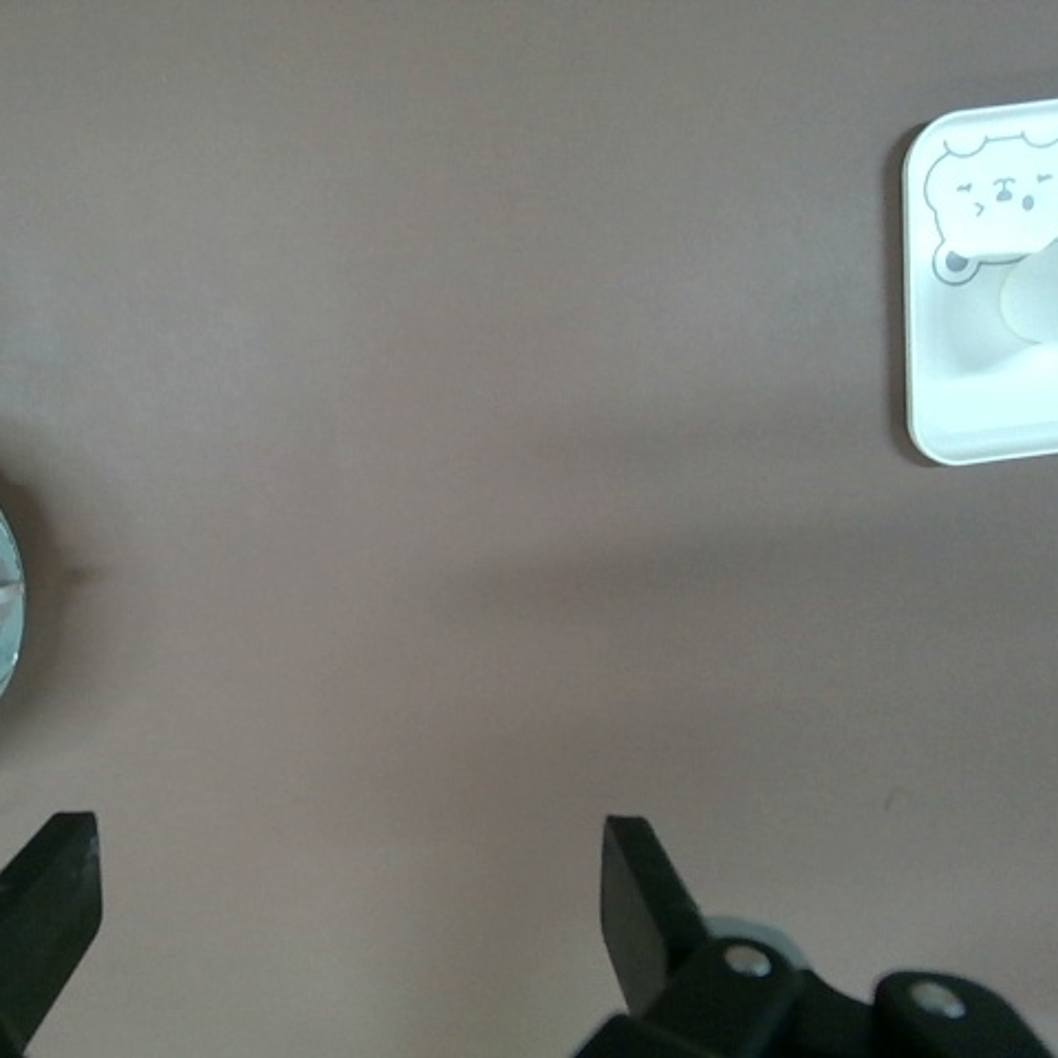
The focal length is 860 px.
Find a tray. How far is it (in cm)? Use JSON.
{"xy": [990, 408], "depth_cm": 56.3}
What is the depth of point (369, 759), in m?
0.599
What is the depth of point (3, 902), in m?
0.119
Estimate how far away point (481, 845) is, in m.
0.611
